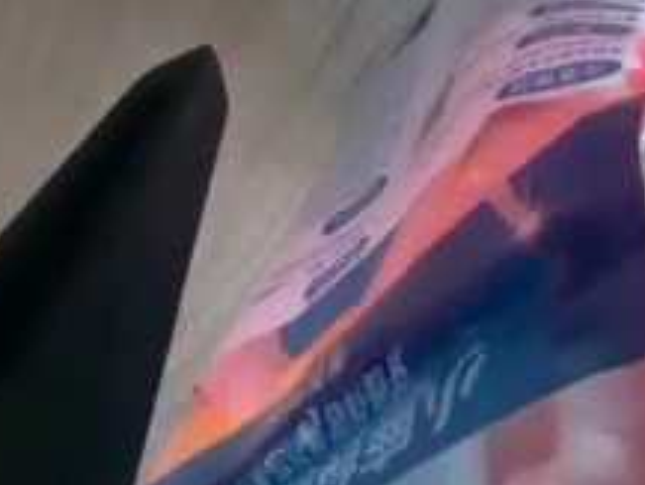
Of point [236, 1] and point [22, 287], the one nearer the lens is point [22, 287].
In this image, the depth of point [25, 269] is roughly 9 centimetres.
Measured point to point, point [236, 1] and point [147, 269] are 20 centimetres apart.
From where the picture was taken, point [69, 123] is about 36 centimetres away.
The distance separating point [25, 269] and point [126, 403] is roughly 2 centimetres.
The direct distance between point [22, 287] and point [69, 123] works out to 28 centimetres.
